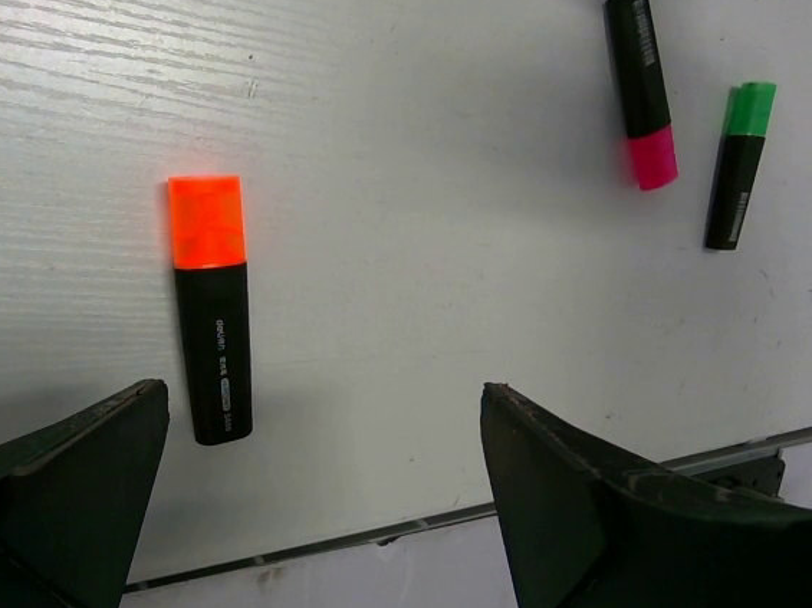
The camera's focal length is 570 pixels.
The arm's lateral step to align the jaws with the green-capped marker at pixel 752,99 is 261 mm right.
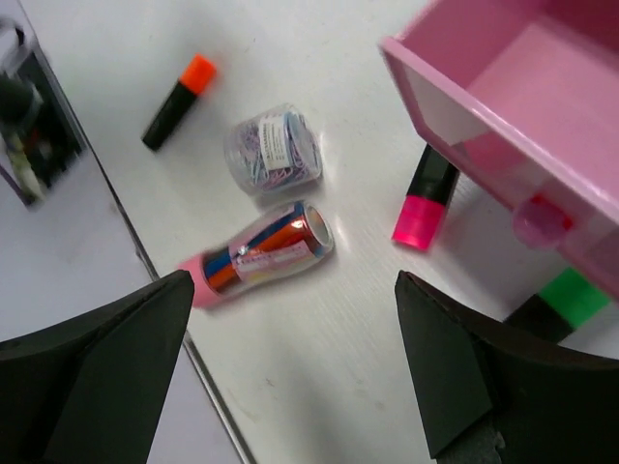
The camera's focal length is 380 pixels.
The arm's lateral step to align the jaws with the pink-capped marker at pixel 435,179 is 89 mm right.
